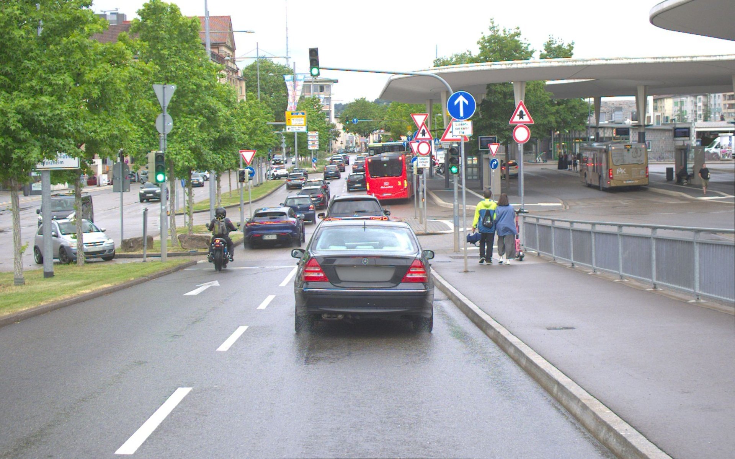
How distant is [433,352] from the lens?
14.2 m

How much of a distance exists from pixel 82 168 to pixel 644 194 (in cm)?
5396

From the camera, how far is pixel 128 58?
32.7 metres

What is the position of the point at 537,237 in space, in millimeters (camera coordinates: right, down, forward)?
(4603, 328, 34994)

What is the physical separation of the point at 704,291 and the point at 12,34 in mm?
14163

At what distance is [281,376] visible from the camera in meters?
12.1

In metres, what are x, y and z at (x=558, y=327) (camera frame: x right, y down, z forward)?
(2.24, 1.18, 15.20)

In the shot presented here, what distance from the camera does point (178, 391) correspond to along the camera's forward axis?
11113 mm

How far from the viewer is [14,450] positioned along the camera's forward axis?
327 inches

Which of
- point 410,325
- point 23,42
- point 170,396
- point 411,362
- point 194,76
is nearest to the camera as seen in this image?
point 170,396

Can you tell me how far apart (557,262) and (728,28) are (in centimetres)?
1619

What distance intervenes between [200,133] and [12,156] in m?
19.1

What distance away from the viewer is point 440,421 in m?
9.43

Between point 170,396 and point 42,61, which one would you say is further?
point 42,61

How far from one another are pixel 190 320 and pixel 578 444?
10.1 m

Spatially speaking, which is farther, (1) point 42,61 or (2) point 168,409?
(1) point 42,61

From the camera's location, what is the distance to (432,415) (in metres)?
9.81

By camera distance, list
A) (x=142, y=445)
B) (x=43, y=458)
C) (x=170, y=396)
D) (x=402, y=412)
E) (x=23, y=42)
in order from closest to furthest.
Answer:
(x=43, y=458) < (x=142, y=445) < (x=402, y=412) < (x=170, y=396) < (x=23, y=42)

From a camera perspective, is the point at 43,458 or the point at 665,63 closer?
the point at 43,458

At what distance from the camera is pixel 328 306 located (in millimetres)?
14812

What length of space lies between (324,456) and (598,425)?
6.44ft

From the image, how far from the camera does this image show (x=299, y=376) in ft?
39.4

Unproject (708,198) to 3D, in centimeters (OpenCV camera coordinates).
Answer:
(1879, -143, 7171)
